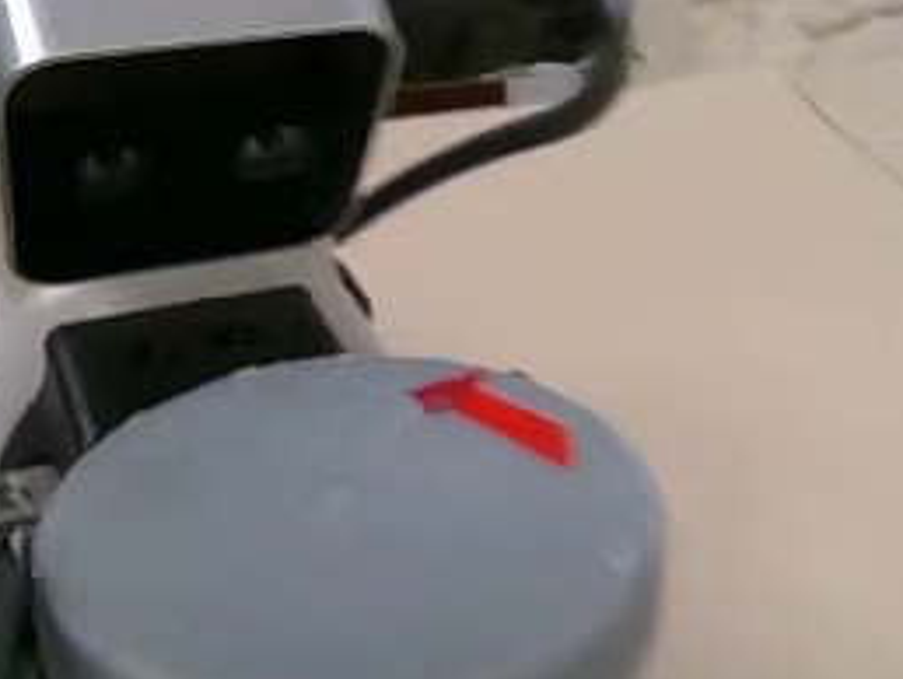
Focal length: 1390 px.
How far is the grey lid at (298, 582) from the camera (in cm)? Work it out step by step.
Actual span ≈ 4.5 cm
Edge pixels: (40, 582), (659, 582)
Span in pixels = 659 - 40 = 619 px
Distance = focal length * actual span / span in pixels = 1390 * 4.5 / 619 = 10.1 cm
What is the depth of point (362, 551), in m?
0.10
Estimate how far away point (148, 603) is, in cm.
9.8
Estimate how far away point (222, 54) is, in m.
0.14
